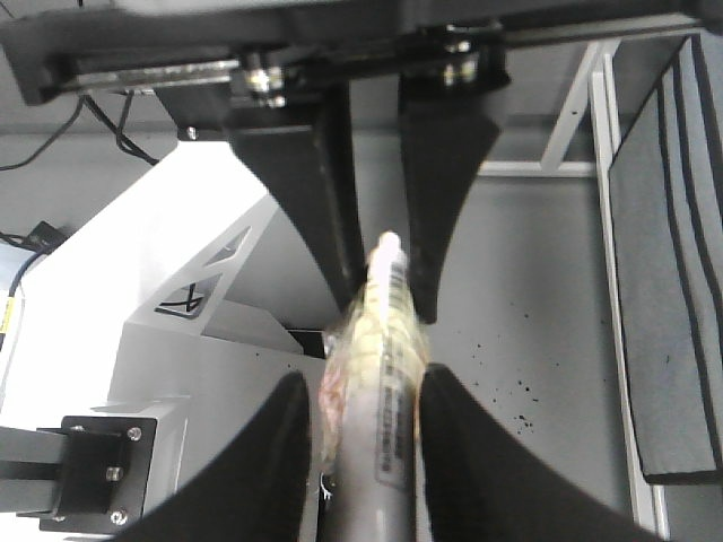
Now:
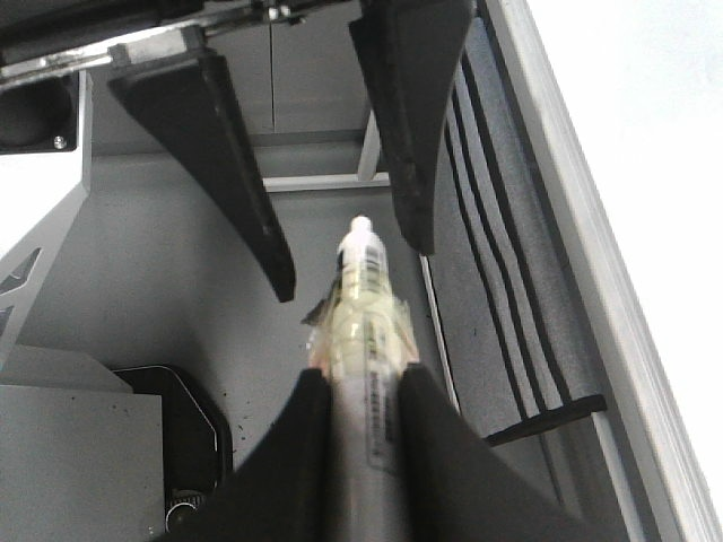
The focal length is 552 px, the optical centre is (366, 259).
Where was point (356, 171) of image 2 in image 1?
[540, 158]
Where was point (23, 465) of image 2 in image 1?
[216, 410]
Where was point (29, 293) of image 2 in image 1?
[237, 262]
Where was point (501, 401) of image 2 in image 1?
[691, 441]
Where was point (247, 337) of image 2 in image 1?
hidden
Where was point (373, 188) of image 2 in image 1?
[556, 178]
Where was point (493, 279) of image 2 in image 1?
[701, 306]
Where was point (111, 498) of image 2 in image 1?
hidden
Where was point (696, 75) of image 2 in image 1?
out of view
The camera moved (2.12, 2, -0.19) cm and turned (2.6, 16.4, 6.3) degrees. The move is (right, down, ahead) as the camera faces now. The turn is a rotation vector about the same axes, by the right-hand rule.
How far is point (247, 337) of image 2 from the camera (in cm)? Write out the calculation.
Match in image 1: hidden, so can't triangulate
Depth ≈ 114.0 cm
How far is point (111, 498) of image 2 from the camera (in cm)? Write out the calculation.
Match in image 1: hidden, so can't triangulate
Depth ≈ 66.3 cm
